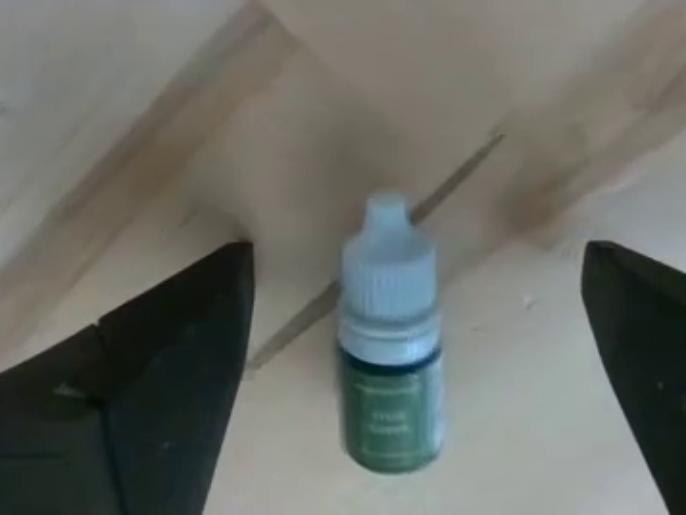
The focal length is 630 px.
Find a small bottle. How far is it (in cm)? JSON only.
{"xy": [391, 381], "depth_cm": 10.3}
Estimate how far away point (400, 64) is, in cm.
10.0
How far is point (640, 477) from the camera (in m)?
0.14
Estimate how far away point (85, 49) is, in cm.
9.4
